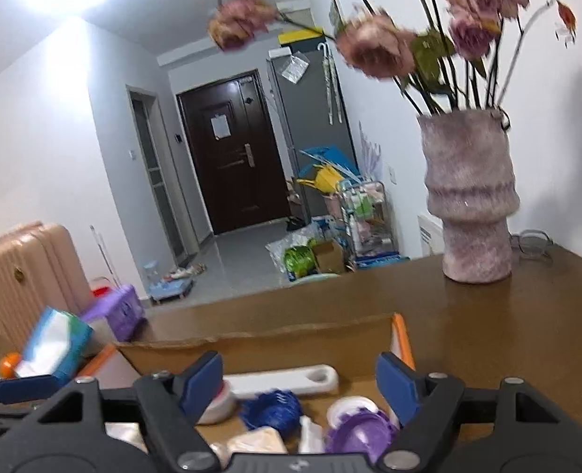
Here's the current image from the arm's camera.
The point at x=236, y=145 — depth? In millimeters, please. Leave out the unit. 4670
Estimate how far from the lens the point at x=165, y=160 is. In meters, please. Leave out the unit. 3.998
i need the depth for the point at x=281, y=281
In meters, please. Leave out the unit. 2.791
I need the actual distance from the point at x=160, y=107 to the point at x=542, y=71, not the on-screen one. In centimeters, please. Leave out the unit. 426.7
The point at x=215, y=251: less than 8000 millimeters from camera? Yes
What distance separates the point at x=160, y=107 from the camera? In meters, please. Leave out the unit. 3.930
